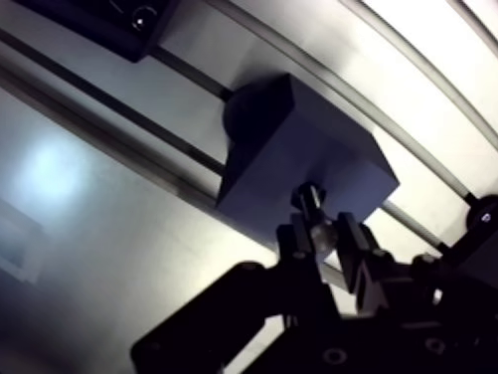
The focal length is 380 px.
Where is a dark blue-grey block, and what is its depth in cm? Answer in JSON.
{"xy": [301, 143], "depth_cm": 19.0}
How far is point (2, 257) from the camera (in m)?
0.327
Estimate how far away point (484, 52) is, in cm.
22.1
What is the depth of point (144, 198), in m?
0.280
